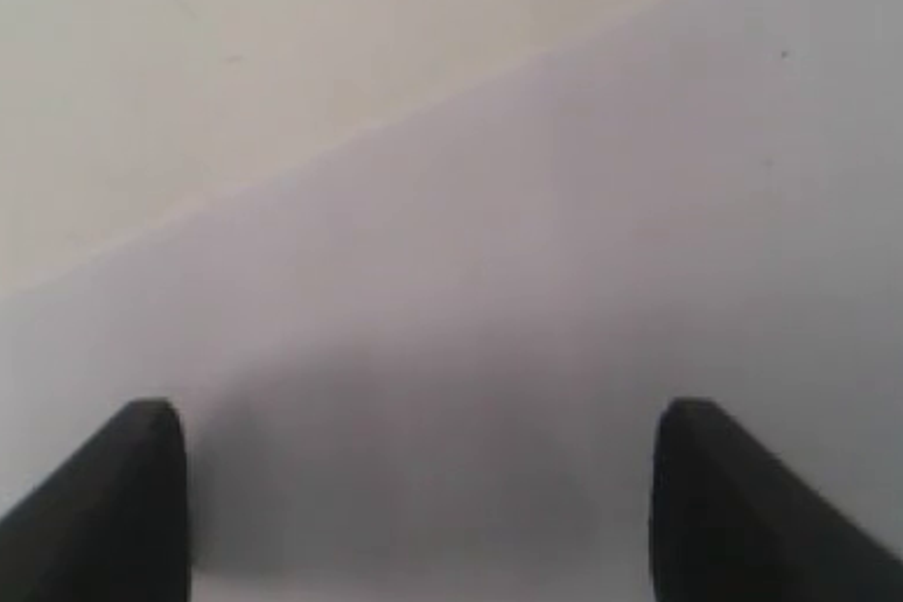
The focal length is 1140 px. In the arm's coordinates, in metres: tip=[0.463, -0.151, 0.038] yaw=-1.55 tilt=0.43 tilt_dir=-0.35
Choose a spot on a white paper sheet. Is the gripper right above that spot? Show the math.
White paper sheet: pixel (824, 194)
Spot straight below the gripper: (401, 460)
Offset right in the image ~ 0.052 m
Offset up in the image ~ 0.031 m
Image right, in the arm's axes = (cos(yaw), sin(yaw)) = (cos(-1.55), sin(-1.55)) = (0.021, -1.000)
Image up, in the arm's axes = (-sin(yaw), cos(yaw)) = (1.000, 0.021)
Move = offset right * image right + offset up * image up = 0.052 * (0.021, -1.000) + 0.031 * (1.000, 0.021) = (0.032, -0.051) m
New position = tip + move = (0.463, -0.151) + (0.032, -0.051) = (0.495, -0.202) m
Length of the move = sqrt(0.032**2 + (-0.051)**2) = 0.060 m
Lined up (within 0.02 m)? 0.060 >= 0.02, so no
